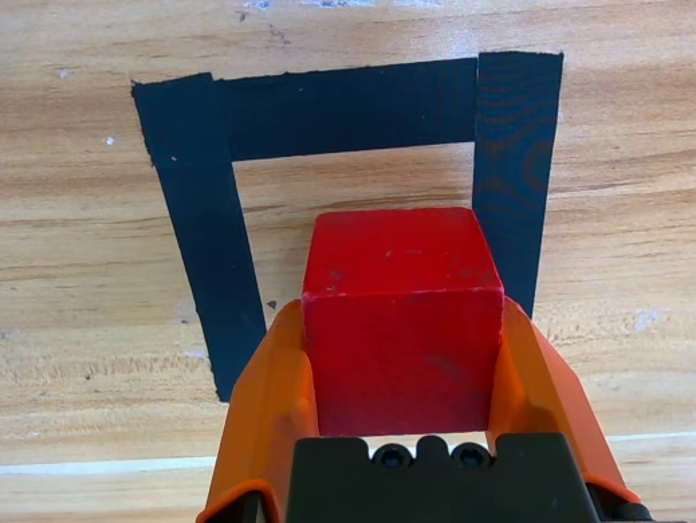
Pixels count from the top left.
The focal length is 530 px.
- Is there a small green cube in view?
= Nope.
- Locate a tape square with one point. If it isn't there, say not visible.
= 353,109
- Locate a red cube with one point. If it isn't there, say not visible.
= 398,321
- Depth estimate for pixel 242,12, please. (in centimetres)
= 12.1
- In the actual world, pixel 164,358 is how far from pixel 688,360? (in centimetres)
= 17.0
